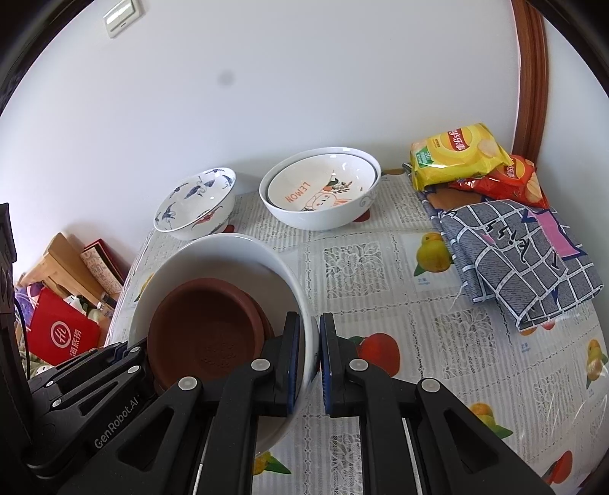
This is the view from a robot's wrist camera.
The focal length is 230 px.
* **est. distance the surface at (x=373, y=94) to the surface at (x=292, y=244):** 320 mm
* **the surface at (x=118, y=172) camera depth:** 419 mm
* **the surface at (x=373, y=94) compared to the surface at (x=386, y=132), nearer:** the surface at (x=373, y=94)
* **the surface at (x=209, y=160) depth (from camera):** 437 mm
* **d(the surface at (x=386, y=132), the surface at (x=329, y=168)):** 145 mm
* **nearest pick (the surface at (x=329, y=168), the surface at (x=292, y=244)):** the surface at (x=292, y=244)
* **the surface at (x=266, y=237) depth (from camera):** 386 mm
